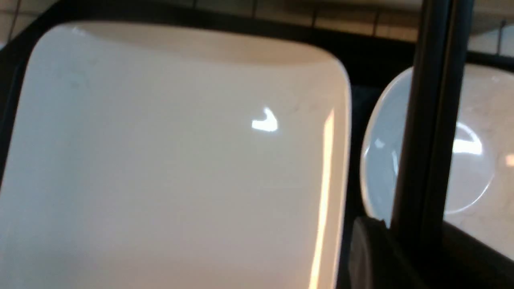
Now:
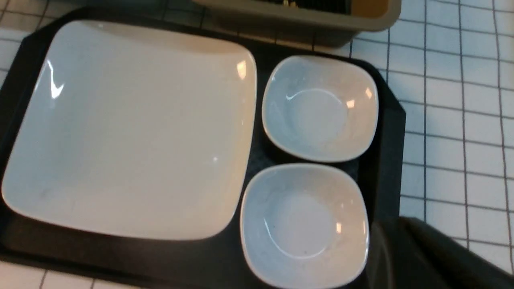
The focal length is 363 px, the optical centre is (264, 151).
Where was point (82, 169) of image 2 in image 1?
[92, 261]
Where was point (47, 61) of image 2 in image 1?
[24, 94]
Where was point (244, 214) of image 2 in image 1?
out of view
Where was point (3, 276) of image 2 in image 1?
out of view
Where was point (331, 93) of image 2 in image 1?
[472, 120]
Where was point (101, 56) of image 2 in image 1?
[106, 79]
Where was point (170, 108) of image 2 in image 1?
[214, 158]
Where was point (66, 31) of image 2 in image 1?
[48, 42]
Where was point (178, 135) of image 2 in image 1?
[230, 201]
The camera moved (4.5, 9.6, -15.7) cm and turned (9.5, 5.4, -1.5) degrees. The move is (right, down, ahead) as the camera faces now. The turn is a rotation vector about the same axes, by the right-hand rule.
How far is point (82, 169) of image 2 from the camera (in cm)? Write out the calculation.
Match in image 1: (92, 261)
Lens distortion: small
With the camera's turn undone = (92, 261) rotated by (-9.5, -5.4, 1.5) degrees = (30, 333)
Shift in y = 333 − 169 = 164 px
Pixels from centre = 333 − 151 = 182 px
Depth = (focal length × move down − pixels from centre × move ahead) ÷ shift = (363 × 9.6 − 182 × (-15.7)) ÷ 164 = (3484.8 − (-2857.4)) ÷ 164 = 6342.2 ÷ 164 = 38.7 cm
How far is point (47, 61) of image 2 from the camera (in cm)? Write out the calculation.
Match in image 1: (24, 94)
Lens distortion: small
With the camera's turn undone = (24, 94) rotated by (-9.5, -5.4, 1.5) degrees = (-24, 146)
Shift in y = 146 − 61 = 85 px
Pixels from centre = 146 − 151 = -5 px
Depth = (focal length × move down − pixels from centre × move ahead) ÷ shift = (363 × 9.6 − (-5) × (-15.7)) ÷ 85 = (3484.8 − 78.5) ÷ 85 = 3406.3 ÷ 85 = 40.1 cm
